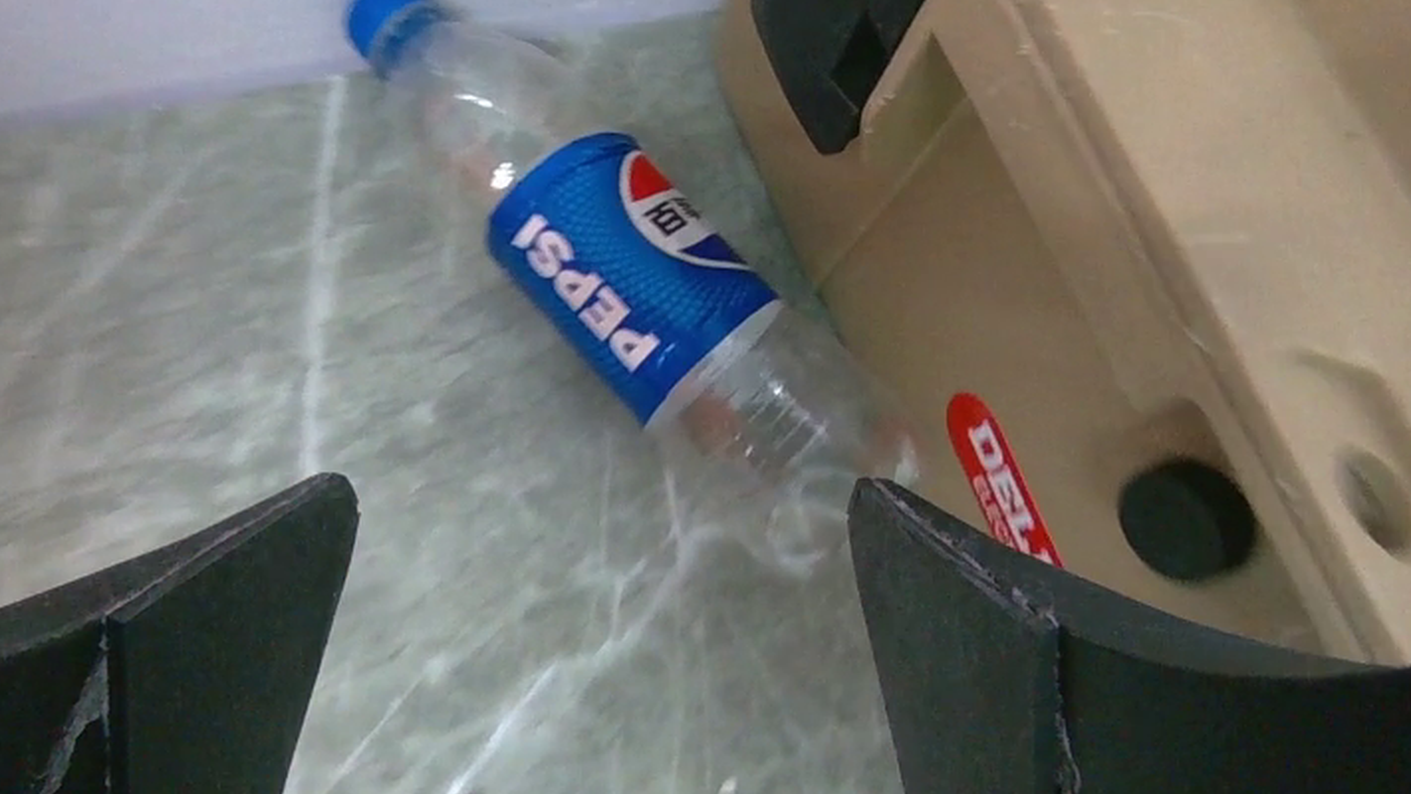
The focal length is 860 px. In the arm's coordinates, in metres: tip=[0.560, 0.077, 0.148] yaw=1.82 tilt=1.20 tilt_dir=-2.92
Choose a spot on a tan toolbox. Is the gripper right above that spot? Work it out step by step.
Tan toolbox: pixel (1167, 215)
Going straight down, the gripper lands at: (585, 581)
Offset right in the picture ≈ 0.079 m
Offset up in the picture ≈ 0.032 m
Picture right, in the arm's axes = (cos(yaw), sin(yaw)) = (cos(1.82), sin(1.82)) = (-0.247, 0.969)
Picture up, in the arm's axes = (-sin(yaw), cos(yaw)) = (-0.969, -0.247)
Move = offset right * picture right + offset up * picture up = 0.079 * (-0.247, 0.969) + 0.032 * (-0.969, -0.247) = (-0.051, 0.069) m
Target = tip + move = (0.560, 0.077) + (-0.051, 0.069) = (0.509, 0.146) m
Length of the move = sqrt((-0.051)^2 + 0.069^2) = 0.086 m
Lined up (within 0.02 m)? 0.086 >= 0.02, so no
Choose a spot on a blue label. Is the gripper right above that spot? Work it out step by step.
Blue label: pixel (622, 264)
Going straight down, the gripper lands at: (585, 581)
Offset right in the picture ≈ 0.007 m
Offset up in the picture ≈ 0.082 m
Picture right, in the arm's axes = (cos(yaw), sin(yaw)) = (cos(1.82), sin(1.82)) = (-0.247, 0.969)
Picture up, in the arm's axes = (-sin(yaw), cos(yaw)) = (-0.969, -0.247)
Move = offset right * picture right + offset up * picture up = 0.007 * (-0.247, 0.969) + 0.082 * (-0.969, -0.247) = (-0.081, -0.013) m
Target = tip + move = (0.560, 0.077) + (-0.081, -0.013) = (0.479, 0.064) m
Length of the move = sqrt((-0.081)^2 + (-0.013)^2) = 0.082 m
Lined up (within 0.02 m)? 0.082 >= 0.02, so no
